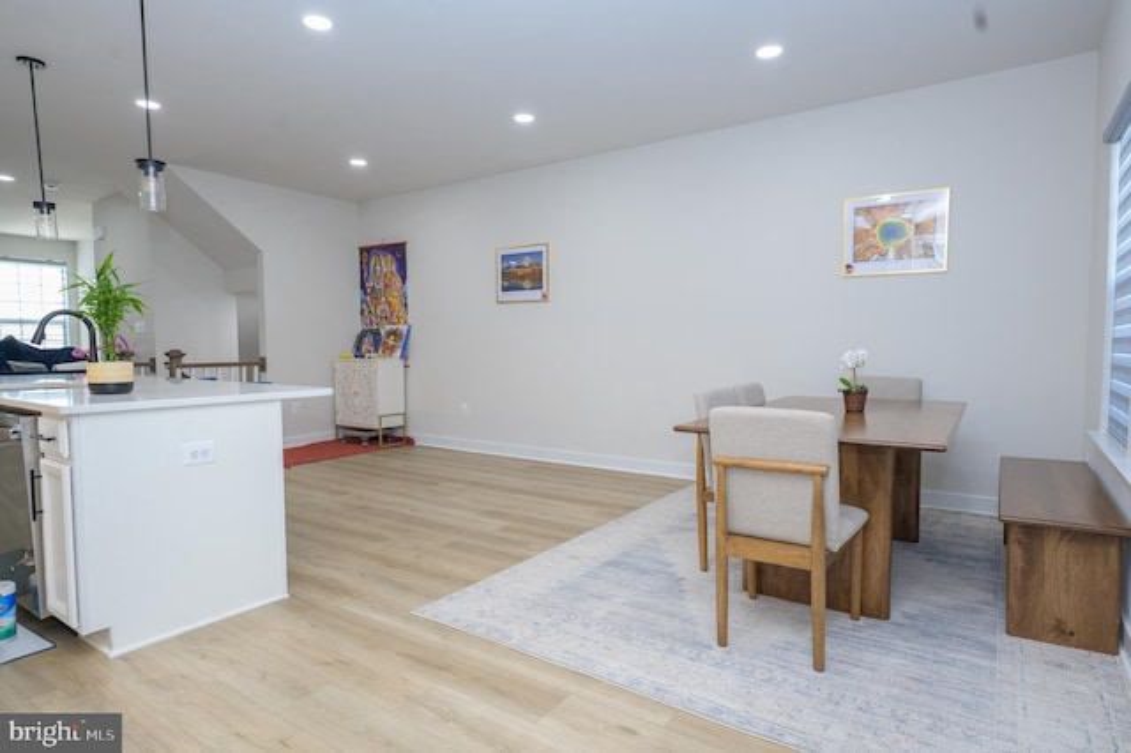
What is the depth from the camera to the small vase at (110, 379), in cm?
255.3
